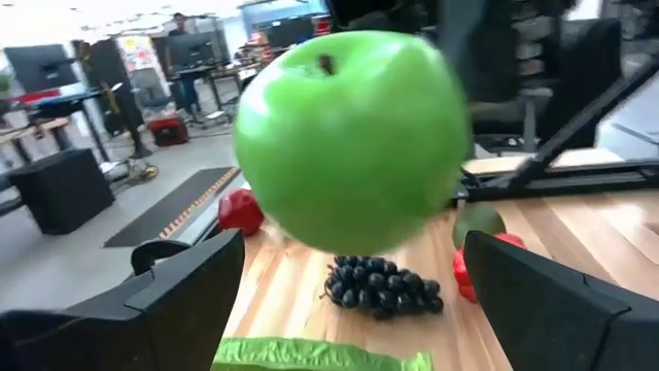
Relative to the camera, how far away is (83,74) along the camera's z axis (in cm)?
377.3

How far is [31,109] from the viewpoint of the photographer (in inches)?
124.33

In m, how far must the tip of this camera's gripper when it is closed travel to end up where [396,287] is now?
0.258

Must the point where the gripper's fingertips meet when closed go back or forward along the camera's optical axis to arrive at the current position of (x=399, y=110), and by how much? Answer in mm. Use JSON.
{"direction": "back", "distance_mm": 30}

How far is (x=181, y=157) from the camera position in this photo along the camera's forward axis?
4297 millimetres

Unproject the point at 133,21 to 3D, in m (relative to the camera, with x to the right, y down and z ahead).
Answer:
(-2.834, -2.386, 4.715)

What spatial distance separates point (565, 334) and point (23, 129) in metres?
4.015

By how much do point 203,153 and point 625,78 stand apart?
173.67 inches

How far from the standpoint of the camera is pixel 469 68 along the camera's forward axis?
19.1 cm

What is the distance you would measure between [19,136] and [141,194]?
1.053 meters

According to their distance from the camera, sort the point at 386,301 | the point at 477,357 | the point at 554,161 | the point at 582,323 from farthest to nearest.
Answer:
1. the point at 554,161
2. the point at 386,301
3. the point at 477,357
4. the point at 582,323

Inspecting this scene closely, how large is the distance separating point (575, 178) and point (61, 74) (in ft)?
14.771

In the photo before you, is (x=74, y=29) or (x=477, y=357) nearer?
(x=477, y=357)

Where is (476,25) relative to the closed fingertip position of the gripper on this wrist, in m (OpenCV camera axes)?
(0.070, -0.109, 0.074)

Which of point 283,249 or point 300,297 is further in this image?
point 283,249

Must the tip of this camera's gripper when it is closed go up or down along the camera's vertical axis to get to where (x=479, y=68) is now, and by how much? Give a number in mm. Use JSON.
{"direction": "up", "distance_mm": 87}

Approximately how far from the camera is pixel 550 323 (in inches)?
2.85

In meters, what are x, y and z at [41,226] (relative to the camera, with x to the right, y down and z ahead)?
(-2.464, 0.324, 2.802)

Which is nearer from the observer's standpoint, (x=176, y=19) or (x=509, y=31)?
(x=509, y=31)

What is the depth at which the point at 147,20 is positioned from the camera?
4.775m

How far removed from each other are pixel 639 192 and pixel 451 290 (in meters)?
0.360

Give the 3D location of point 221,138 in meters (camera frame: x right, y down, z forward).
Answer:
(-1.591, -0.718, 4.833)

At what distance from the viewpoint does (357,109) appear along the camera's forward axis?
7.8 centimetres

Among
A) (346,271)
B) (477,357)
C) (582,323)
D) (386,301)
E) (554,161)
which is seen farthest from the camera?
(554,161)

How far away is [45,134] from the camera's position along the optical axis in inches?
125.15

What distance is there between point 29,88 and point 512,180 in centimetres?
425.1

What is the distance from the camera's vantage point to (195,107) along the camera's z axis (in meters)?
5.390
